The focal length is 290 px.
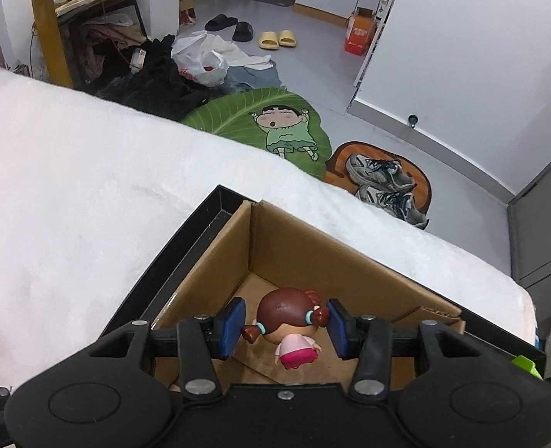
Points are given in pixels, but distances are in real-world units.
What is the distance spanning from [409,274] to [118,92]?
1.29 meters

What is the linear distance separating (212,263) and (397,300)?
12.4 centimetres

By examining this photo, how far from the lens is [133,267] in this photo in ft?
0.81

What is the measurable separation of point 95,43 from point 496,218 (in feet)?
6.98

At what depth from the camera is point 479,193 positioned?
3.623ft

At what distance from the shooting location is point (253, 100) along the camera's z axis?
1.14m

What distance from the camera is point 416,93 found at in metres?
1.01

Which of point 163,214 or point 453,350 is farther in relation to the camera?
point 163,214

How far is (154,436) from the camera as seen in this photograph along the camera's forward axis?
38mm

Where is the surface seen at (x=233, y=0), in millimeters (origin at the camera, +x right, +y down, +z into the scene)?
(-401, -2015, 1975)

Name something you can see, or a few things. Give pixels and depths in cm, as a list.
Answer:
- doll figurine (289, 321): 13.7 cm
- cardboard box (297, 259): 20.0 cm

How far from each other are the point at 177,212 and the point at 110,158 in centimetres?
13.1

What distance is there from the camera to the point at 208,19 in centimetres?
164.3

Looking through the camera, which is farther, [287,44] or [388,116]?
[287,44]

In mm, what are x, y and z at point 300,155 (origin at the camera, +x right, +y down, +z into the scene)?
(92, -252, 1024)

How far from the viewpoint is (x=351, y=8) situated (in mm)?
1716

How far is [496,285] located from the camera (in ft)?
0.93

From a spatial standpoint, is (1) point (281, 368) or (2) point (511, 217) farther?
(2) point (511, 217)
